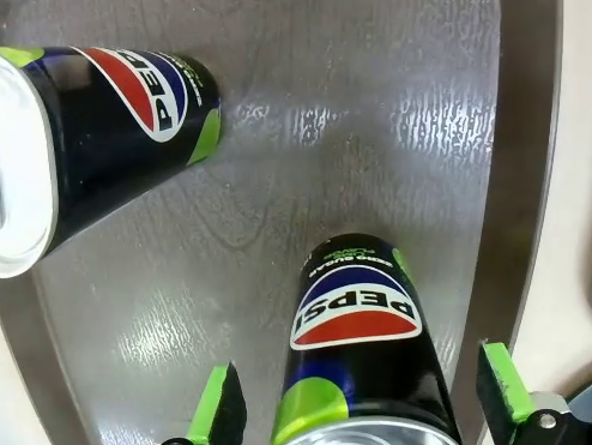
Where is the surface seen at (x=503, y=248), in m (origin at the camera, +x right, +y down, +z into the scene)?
(0.096, 0.011, 0.184)

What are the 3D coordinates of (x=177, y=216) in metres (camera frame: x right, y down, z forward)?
(-0.058, -0.003, 0.206)

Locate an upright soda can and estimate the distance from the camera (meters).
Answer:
(367, 402), 0.092 meters

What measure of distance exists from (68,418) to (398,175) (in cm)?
28.0

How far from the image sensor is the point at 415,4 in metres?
0.161

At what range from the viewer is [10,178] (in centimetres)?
7.9

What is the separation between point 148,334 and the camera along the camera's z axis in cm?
23.4

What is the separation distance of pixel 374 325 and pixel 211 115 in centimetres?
10.0

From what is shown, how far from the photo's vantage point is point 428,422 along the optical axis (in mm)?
90

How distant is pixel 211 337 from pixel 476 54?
19.3 cm

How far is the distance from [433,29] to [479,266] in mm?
113

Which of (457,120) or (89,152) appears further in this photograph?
(457,120)

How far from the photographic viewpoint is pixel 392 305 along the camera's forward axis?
134mm

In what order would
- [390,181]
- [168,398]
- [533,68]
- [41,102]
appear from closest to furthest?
[41,102] < [533,68] < [390,181] < [168,398]

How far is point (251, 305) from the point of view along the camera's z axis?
0.715 ft

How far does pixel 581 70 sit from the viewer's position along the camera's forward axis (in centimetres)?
16.0

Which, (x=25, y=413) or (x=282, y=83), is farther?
(x=25, y=413)

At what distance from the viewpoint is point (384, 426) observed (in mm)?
88
